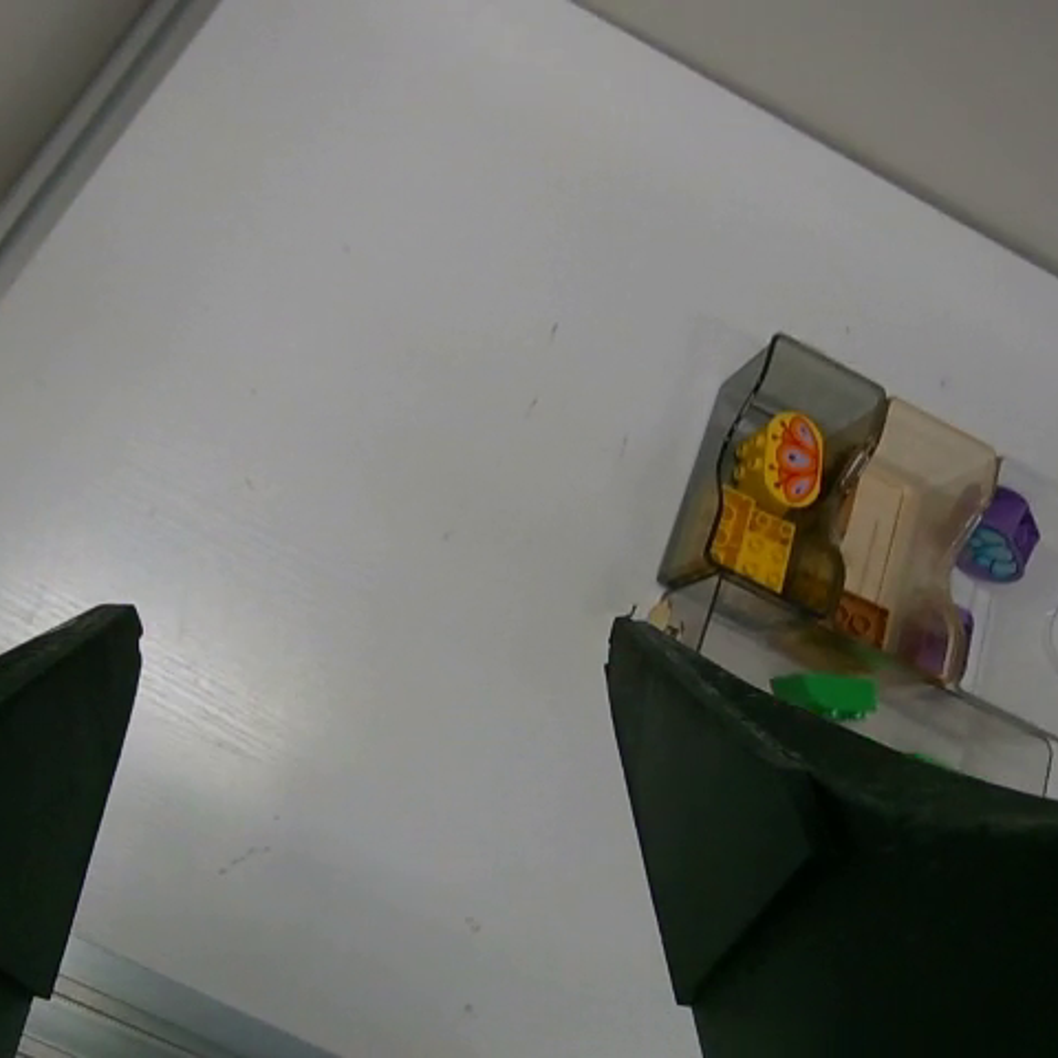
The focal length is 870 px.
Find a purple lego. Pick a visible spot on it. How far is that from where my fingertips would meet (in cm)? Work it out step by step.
Where the fingertips would meet: at (367, 634), depth: about 14.9 cm
Purple lego: at (999, 549), depth: about 54.1 cm
Ahead = object depth - fingertip depth = 54.1 - 14.9 = 39.2 cm
Right of the fingertips: about 38.3 cm
Down from the fingertips: about -0.8 cm
Straight-line distance = sqrt(ahead^2 + right^2 + down^2) = sqrt(39.2^2 + 38.3^2 + (-0.8)^2) = 54.8 cm
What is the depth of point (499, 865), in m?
0.465
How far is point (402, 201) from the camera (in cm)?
56.2
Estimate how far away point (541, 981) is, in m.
0.454
